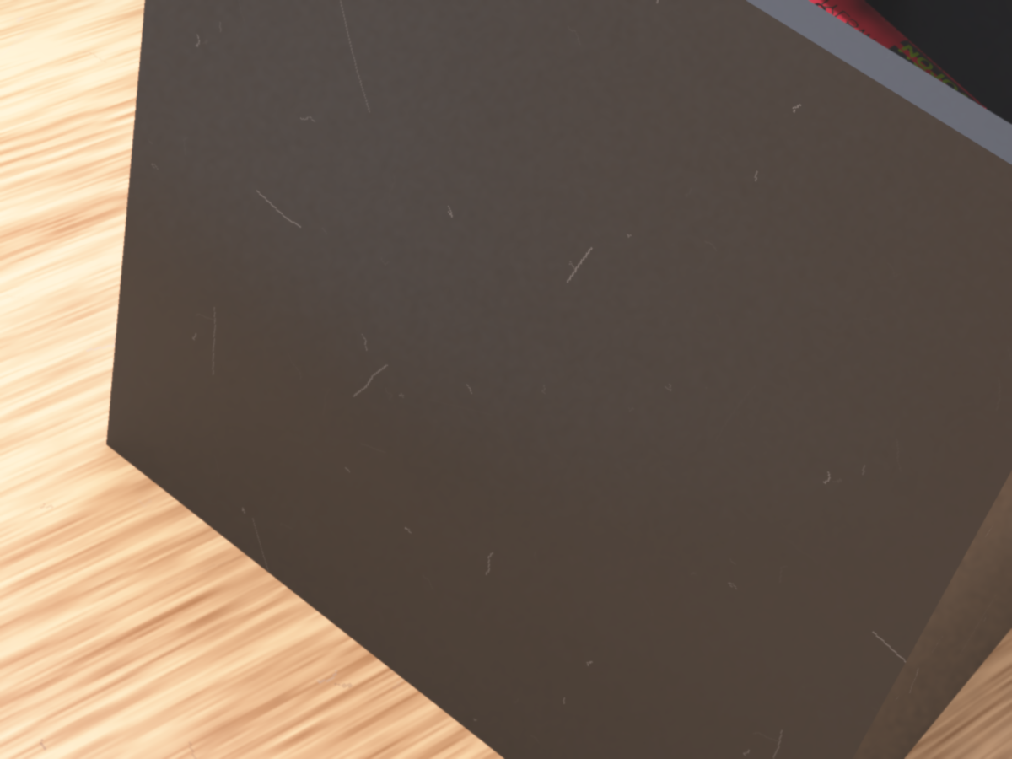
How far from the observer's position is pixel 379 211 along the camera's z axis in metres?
0.43

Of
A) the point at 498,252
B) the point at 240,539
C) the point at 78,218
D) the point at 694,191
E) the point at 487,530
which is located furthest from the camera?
the point at 78,218

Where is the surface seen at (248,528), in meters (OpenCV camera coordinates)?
(-0.062, 0.036, 0.527)

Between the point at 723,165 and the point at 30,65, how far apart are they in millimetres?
326

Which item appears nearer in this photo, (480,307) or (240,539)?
(480,307)

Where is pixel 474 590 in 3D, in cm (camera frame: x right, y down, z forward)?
(-0.7, 4.7, 48.1)

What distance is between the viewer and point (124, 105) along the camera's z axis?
63.6cm

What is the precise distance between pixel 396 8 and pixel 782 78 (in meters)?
0.08

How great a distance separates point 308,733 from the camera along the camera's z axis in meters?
0.50

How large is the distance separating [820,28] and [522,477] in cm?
13.5

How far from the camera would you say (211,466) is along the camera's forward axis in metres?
0.52

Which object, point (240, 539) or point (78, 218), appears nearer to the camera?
point (240, 539)

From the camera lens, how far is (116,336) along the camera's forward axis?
1.706 feet

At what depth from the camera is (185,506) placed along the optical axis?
0.54m

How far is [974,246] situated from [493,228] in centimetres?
10.4

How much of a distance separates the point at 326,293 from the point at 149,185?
5.2 cm

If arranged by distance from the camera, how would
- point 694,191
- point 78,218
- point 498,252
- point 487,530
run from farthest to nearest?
point 78,218 > point 487,530 > point 498,252 > point 694,191

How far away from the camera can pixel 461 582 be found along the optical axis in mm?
483

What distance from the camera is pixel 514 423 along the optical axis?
0.44 m

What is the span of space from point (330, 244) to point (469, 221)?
43mm

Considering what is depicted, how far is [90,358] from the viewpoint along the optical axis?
567mm

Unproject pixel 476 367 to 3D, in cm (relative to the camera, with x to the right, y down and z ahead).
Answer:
(-0.6, -0.2, 44.1)
